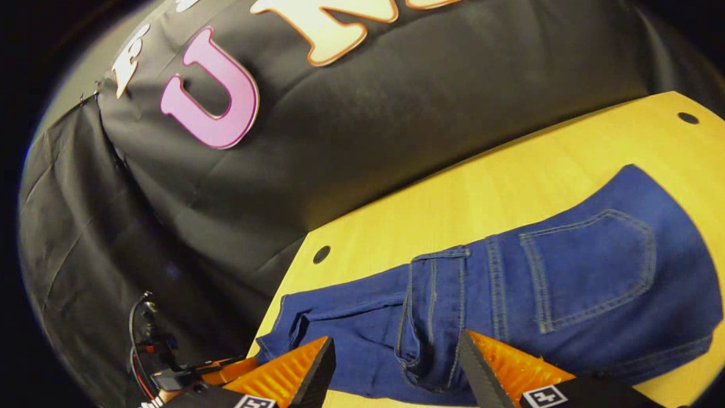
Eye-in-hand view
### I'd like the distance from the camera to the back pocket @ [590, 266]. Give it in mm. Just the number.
149

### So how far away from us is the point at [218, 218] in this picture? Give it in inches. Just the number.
25.6

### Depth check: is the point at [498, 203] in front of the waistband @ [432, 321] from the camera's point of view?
no

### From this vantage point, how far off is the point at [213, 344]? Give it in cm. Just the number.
58.8

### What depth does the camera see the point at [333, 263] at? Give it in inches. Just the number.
18.6

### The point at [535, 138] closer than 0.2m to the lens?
no

